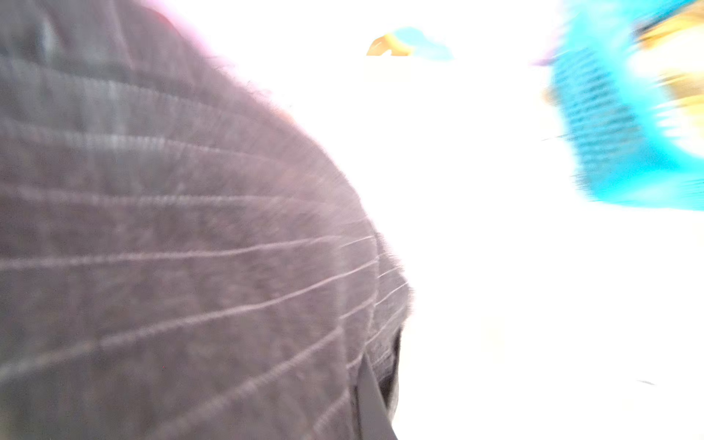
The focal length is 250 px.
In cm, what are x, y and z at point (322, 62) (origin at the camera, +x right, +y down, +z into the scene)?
(-4.0, -22.4, 38.7)

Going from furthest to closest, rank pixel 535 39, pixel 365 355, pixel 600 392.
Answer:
pixel 535 39
pixel 600 392
pixel 365 355

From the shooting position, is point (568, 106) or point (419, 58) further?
point (419, 58)

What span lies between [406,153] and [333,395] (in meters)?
0.276

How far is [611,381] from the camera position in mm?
200

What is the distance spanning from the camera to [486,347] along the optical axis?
8.41 inches

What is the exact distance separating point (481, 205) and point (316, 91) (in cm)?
26.3

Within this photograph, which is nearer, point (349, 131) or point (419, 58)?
point (349, 131)

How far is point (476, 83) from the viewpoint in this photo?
35.0 centimetres

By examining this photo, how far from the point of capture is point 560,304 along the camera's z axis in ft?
0.740

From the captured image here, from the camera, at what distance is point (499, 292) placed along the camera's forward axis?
232 mm

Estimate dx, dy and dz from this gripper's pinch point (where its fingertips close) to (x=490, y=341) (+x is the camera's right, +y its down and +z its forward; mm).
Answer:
(126, 53, 121)

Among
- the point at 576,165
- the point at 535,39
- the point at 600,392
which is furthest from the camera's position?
the point at 535,39

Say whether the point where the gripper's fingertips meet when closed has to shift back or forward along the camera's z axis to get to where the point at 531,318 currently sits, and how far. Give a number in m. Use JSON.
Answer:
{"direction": "forward", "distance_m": 0.128}

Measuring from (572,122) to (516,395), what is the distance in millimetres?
271

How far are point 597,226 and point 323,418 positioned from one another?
33.1 cm

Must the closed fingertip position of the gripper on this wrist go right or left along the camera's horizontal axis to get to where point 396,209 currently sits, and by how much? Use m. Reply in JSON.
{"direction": "right", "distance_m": 0.055}

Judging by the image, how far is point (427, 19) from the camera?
1.145 feet

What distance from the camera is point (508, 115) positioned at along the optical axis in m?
0.322

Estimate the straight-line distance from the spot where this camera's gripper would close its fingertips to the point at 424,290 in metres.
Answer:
0.161

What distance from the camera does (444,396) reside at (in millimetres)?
200

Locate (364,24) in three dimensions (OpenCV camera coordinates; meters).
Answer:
(0.024, -0.262, 0.363)

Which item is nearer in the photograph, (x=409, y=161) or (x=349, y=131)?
(x=409, y=161)

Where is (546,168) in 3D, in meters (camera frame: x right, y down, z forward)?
(0.230, -0.050, 0.286)

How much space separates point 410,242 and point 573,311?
15.4cm

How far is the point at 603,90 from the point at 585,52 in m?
0.056

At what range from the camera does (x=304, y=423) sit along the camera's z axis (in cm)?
5.4
